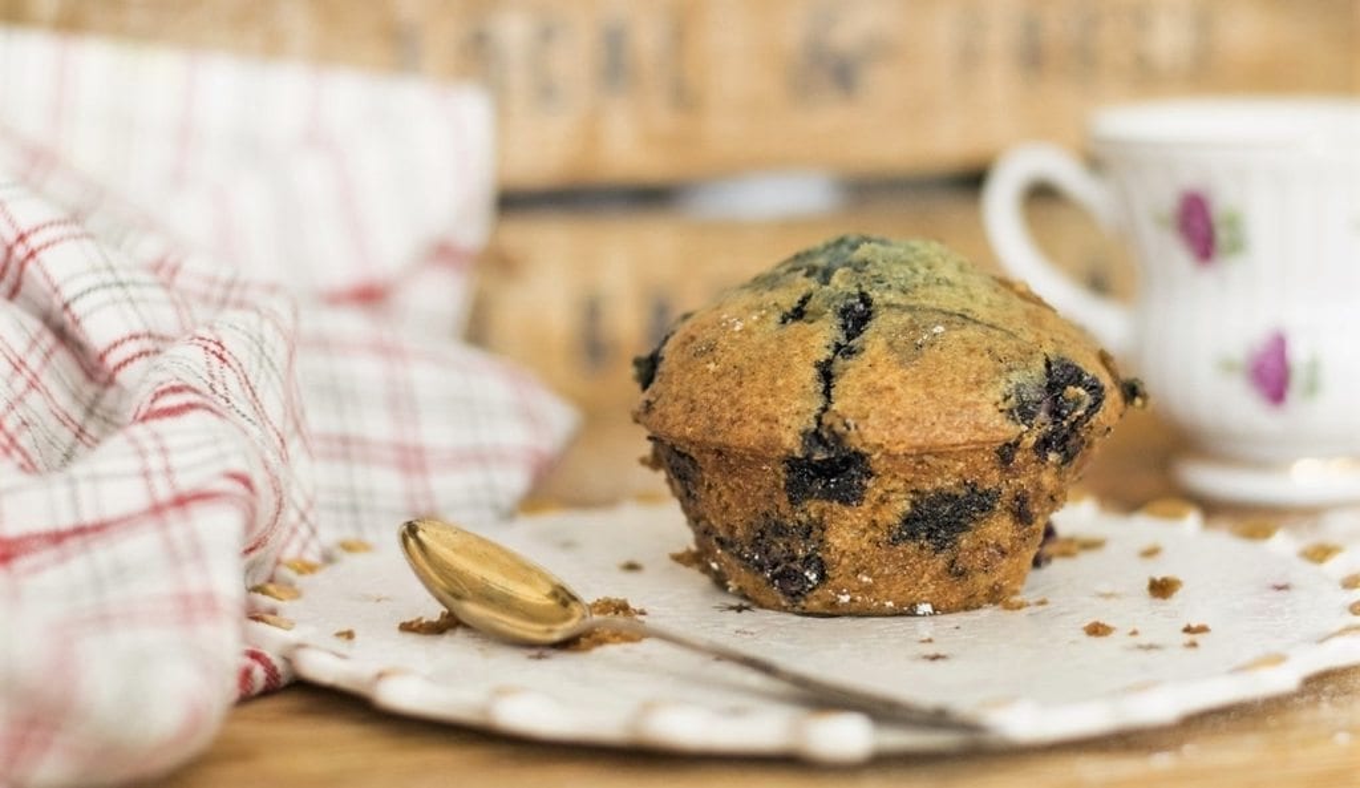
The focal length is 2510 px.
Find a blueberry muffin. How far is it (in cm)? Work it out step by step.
Location: (874, 428)
Endpoints: (655, 444), (1140, 403)
Size in pixels = √((1140 − 655)² + (444 − 403)²) = 487 px
True size ≈ 7.5 cm
Depth = focal length × true size / size in pixels = 2510 × 7.5 / 487 = 38.7 cm
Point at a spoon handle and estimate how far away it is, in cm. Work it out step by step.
Location: (800, 681)
Endpoints: (587, 619), (983, 730)
Size in pixels = √((983 − 587)² + (730 − 619)²) = 411 px
True size ≈ 5.5 cm
Depth = focal length × true size / size in pixels = 2510 × 5.5 / 411 = 33.6 cm
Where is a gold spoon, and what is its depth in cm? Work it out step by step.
Location: (565, 615)
Endpoints: (405, 554), (984, 730)
Size in pixels = √((984 − 405)² + (730 − 554)²) = 605 px
True size ≈ 9.0 cm
Depth = focal length × true size / size in pixels = 2510 × 9.0 / 605 = 37.3 cm
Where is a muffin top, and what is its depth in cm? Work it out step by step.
Location: (879, 362)
Endpoints: (638, 362), (1136, 387)
Size in pixels = √((1136 − 638)² + (387 − 362)²) = 499 px
True size ≈ 7.7 cm
Depth = focal length × true size / size in pixels = 2510 × 7.7 / 499 = 38.7 cm
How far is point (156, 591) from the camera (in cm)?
33.4
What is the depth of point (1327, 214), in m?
0.480
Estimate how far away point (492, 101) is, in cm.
57.2
